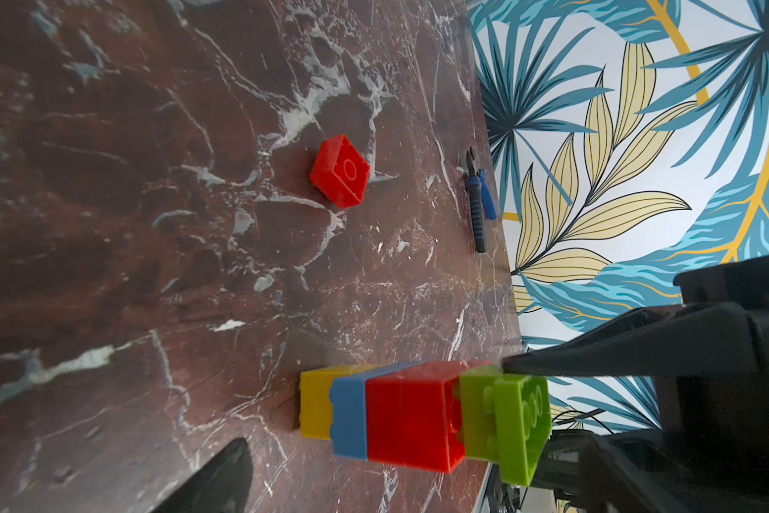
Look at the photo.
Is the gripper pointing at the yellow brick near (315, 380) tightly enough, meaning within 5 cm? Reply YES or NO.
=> NO.
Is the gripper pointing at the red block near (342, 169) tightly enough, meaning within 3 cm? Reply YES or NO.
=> NO.
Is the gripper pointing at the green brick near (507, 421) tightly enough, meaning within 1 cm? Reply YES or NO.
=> NO.
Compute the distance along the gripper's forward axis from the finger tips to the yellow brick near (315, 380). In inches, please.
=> 3 in.
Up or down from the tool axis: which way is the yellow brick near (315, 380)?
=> Down.
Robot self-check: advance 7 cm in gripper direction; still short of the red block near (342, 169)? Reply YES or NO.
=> YES.
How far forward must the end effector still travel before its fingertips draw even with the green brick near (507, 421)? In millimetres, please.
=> 19 mm.
